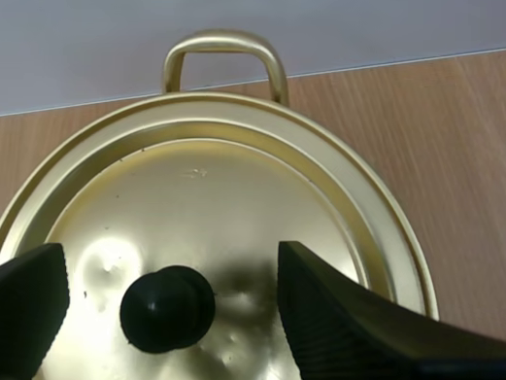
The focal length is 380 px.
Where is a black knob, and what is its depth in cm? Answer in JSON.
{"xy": [168, 308], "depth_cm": 11.3}
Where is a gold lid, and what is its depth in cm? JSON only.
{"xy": [216, 188], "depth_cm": 15.2}
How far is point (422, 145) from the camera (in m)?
0.212
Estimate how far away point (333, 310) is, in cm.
7.5
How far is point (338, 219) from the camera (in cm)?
14.1
